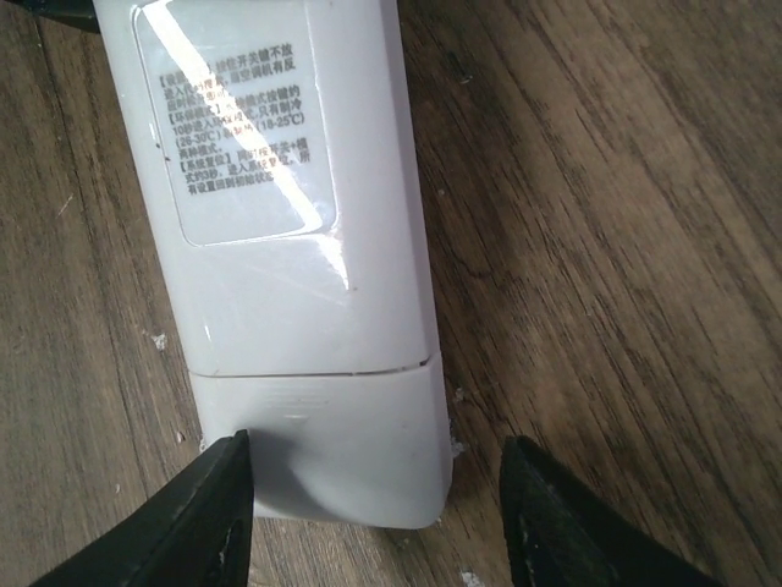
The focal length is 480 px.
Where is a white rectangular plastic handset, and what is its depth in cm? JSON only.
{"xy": [266, 107], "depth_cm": 7.9}
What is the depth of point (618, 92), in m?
0.11
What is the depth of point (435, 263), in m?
0.11
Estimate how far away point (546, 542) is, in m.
0.07
